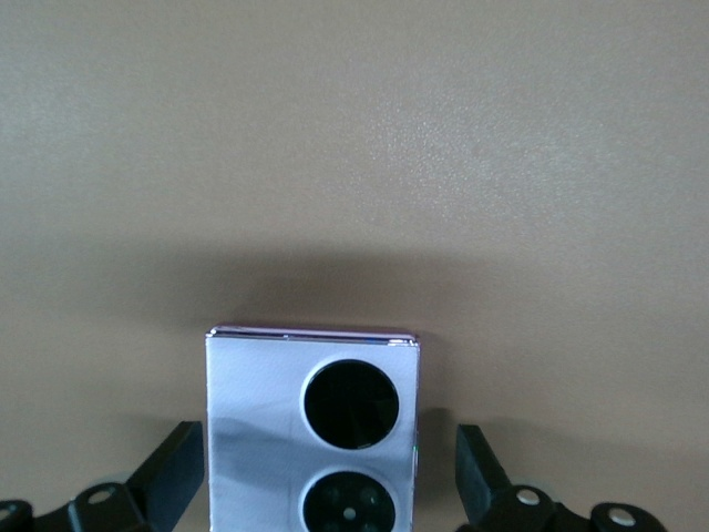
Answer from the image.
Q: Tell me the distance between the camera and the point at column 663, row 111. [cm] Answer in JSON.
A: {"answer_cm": 14.1}
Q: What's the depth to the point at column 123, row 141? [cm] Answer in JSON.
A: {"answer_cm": 15.5}
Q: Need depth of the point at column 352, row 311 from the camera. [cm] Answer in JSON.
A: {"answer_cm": 15.7}
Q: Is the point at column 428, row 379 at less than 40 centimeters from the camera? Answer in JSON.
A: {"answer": true}
